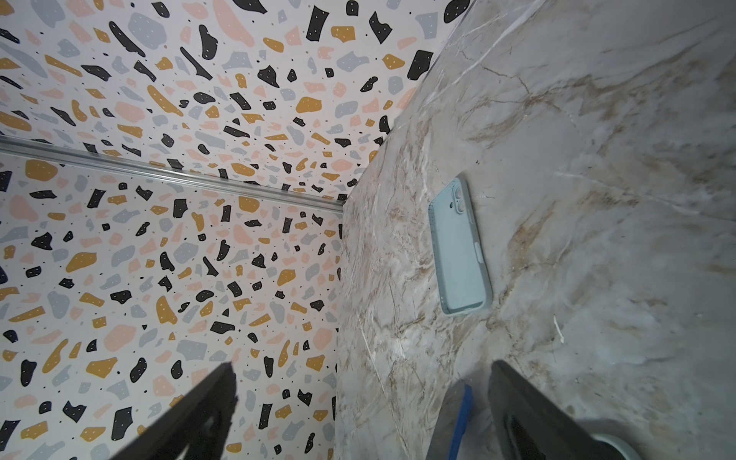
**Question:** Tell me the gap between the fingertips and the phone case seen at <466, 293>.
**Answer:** 22.5 cm

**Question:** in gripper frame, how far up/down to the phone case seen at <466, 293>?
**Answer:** down 10.1 cm

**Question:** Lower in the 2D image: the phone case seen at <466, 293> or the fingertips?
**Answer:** the fingertips

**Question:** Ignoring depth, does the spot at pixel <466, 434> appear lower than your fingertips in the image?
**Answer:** yes

